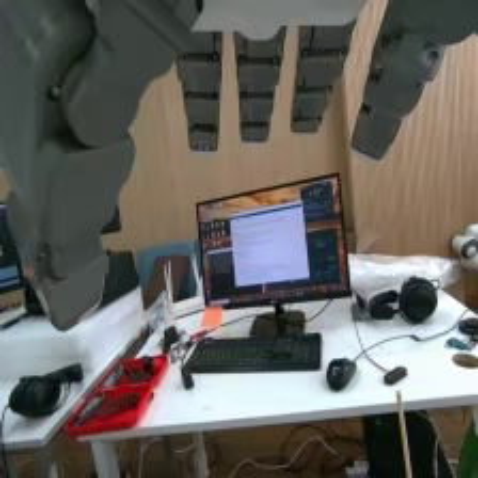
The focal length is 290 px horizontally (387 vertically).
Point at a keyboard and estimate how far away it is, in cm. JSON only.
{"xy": [301, 353], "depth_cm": 86.8}
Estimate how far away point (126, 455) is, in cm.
170.7
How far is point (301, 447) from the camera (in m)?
1.603
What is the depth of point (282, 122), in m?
2.488
